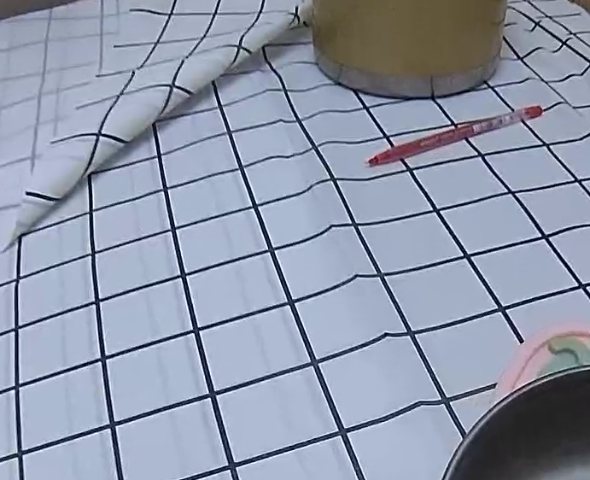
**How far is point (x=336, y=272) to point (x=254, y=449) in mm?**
101

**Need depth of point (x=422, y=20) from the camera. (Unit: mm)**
394

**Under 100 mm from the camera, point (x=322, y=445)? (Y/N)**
N.

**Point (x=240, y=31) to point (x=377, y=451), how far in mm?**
349

